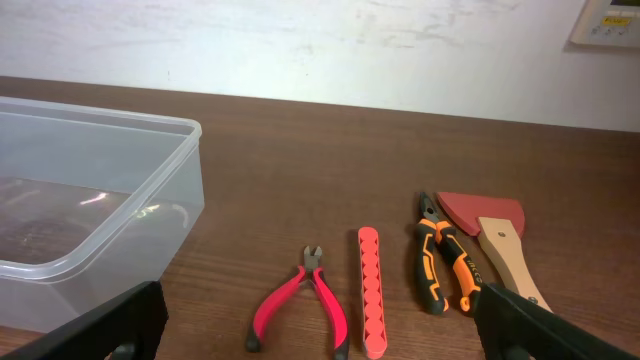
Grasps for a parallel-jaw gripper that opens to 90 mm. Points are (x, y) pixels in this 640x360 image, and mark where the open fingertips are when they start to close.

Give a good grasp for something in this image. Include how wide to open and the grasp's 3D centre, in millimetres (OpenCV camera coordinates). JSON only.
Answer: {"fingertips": [[460, 245], [545, 248]], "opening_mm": 89, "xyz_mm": [191, 70, 331]}

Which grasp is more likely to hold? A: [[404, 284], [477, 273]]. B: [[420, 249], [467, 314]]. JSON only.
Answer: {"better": "A", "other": "finger_hits_object"}

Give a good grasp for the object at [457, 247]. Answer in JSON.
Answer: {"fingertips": [[391, 248], [477, 254]]}

